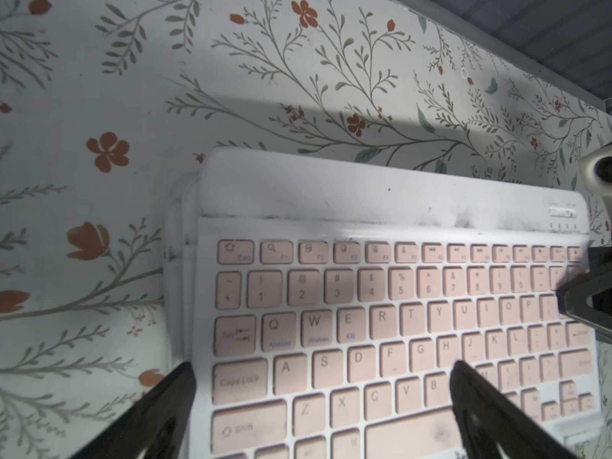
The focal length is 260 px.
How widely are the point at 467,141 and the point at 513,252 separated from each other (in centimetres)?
13.3

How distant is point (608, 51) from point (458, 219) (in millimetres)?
440

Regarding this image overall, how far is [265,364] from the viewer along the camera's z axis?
105 mm

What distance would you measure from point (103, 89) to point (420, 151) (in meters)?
0.209

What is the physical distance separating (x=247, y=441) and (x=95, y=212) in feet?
0.371

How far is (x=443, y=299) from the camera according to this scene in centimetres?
13.0

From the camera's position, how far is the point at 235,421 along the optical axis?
101 millimetres

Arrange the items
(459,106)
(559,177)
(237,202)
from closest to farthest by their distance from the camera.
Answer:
(237,202)
(459,106)
(559,177)

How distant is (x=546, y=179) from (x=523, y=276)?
0.235 meters

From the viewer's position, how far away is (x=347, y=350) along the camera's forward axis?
0.113 m

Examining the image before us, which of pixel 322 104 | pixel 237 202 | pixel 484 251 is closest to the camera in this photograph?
pixel 237 202

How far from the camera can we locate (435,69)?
22.6cm

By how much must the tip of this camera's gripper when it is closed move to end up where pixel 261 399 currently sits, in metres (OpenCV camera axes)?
(-0.023, 0.013, 0.008)

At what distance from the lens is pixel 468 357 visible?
130mm

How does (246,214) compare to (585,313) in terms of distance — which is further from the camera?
(585,313)

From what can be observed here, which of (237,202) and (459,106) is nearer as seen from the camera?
(237,202)

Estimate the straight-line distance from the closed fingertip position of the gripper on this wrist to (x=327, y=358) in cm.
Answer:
1.6

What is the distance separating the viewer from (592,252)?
17.3 cm

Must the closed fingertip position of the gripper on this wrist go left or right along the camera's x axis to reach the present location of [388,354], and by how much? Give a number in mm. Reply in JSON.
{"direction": "right", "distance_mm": 33}

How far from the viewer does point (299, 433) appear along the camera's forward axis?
0.107m

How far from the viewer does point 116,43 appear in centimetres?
13.0

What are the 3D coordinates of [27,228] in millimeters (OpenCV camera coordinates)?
(-115, -1, 113)

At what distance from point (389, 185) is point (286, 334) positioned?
8.2 centimetres

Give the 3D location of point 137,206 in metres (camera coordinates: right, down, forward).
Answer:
(-0.080, -0.010, 0.128)

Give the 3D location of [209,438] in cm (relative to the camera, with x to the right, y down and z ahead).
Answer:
(-3.6, 7.3, 9.8)

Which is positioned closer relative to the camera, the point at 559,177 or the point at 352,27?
the point at 352,27

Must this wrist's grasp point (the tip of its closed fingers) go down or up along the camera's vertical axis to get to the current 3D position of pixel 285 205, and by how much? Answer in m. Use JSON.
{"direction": "up", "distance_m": 0.060}
